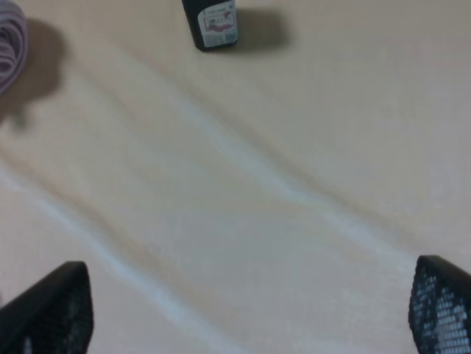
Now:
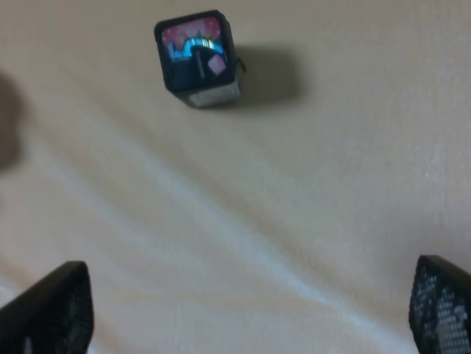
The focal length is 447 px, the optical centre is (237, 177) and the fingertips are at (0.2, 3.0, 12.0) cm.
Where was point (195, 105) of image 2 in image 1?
[201, 38]
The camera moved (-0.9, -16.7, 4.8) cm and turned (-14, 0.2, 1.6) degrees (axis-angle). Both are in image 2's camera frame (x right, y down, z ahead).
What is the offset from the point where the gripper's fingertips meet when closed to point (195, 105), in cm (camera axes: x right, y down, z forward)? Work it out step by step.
Match in image 1: (201, 38)
Lens distortion: small
With the camera's turn undone = (201, 38) rotated by (14, -0.2, -1.6) degrees = (189, -93)
Disparity in y = -93 - 105 = -198 px
Pixels from centre = -93 - 177 = -270 px
Depth = (focal length * move down - pixels from centre * move ahead) / disparity = (447 * (-16.7) - (-270) * 4.8) / (-198) = (-7464.9 - (-1296)) / (-198) = -6168.9 / (-198) = 31.2 cm
Right of the camera = (x - centre x) * depth / focal length = (195 - 237) * 31.2 / 447 = -2.9 cm
Down from the camera = (y - centre y) * depth / focal length = (105 - 177) * 31.2 / 447 = -5.0 cm
Offset = (right, down, depth) - fingertips = (-2.9, -5.0, 31.2) - (0.2, 3.0, 12.0) = (-3.1, -8.0, 19.2) cm
If I closed now, would that point be between the fingertips? no
